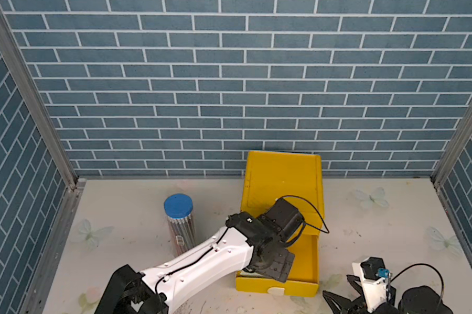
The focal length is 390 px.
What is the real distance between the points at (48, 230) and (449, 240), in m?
1.17
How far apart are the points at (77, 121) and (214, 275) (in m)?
0.77
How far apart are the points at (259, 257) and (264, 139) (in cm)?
58.9
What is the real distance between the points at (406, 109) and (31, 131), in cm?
104.1
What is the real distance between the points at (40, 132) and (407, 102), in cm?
102.9
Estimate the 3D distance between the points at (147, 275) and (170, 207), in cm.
39.8
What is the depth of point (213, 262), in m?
0.56
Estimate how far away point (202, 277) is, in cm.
55.5
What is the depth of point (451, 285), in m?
1.01
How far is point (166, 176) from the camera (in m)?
1.28
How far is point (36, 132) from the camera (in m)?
1.08
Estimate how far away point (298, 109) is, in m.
1.08
